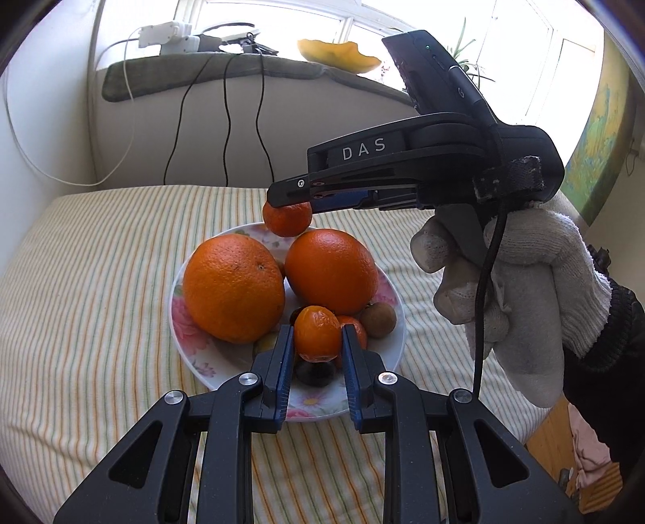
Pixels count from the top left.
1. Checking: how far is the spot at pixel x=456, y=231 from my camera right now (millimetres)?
Roughly 113 mm from the viewpoint.
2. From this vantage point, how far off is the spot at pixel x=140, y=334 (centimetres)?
The spot at pixel x=140, y=334 sits about 15.4 cm away.
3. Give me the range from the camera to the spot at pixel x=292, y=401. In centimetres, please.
Close to 13.0 cm.
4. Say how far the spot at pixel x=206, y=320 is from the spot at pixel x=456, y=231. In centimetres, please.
Straight line: 14.9 cm.
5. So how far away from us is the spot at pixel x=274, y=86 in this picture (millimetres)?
It's roughly 347 mm from the lens.
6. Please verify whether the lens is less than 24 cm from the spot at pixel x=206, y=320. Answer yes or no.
yes
